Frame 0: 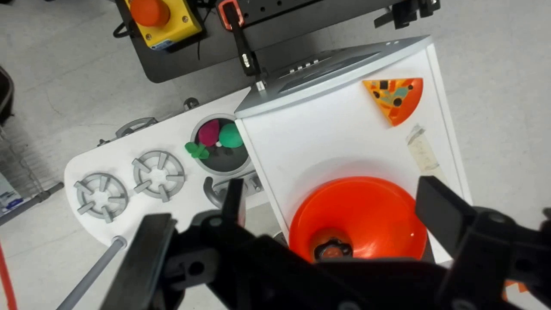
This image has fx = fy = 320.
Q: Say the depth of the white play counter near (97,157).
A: 811 mm
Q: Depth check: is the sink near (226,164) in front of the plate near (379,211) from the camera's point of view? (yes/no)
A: no
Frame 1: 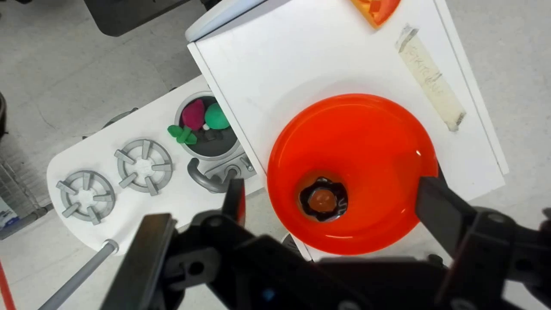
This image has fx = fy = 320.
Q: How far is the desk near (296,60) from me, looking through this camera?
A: 339 mm
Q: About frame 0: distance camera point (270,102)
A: 386 mm
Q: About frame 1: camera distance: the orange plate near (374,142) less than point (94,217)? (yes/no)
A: yes
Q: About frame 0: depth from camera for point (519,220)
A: 1327 mm
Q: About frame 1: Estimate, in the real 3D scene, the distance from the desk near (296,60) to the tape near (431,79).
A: 146 mm
